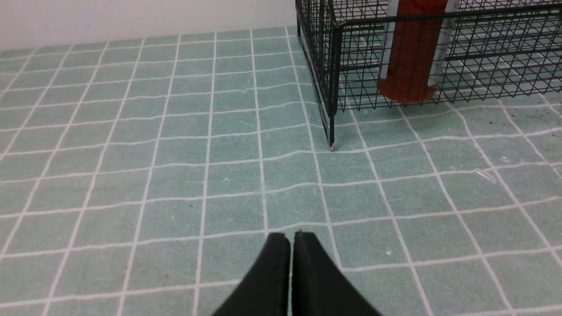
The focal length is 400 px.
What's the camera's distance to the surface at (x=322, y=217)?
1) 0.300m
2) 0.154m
1) 0.300m
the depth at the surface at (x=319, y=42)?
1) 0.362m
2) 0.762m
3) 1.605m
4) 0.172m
1) 0.362m
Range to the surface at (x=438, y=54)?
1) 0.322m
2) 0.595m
1) 0.322m
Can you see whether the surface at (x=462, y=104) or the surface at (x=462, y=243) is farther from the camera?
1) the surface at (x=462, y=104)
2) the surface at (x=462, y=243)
1) the surface at (x=462, y=104)
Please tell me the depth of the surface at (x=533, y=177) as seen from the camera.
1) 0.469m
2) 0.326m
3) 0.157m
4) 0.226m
2) 0.326m
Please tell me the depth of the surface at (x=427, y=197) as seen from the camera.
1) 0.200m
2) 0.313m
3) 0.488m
2) 0.313m
